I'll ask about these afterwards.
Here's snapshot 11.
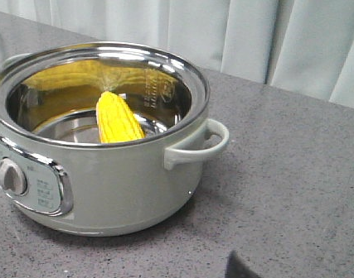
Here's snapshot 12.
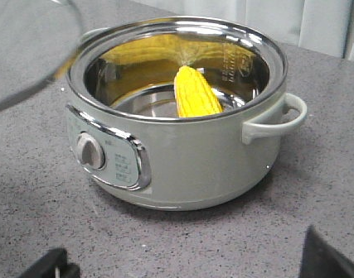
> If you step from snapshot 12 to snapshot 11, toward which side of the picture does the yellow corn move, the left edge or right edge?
left edge
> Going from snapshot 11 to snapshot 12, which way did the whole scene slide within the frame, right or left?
right
